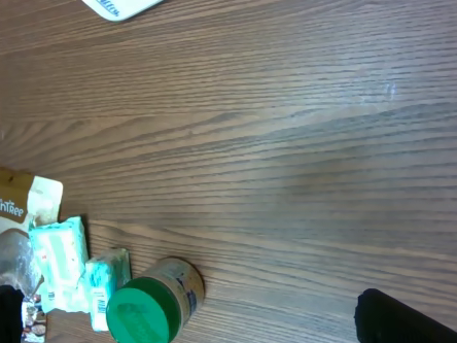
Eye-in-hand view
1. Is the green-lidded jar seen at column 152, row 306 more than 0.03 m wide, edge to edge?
Yes.
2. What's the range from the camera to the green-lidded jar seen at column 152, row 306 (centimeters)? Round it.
28 cm or so.
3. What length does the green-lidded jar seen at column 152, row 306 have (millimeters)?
It measures roughly 97 mm.
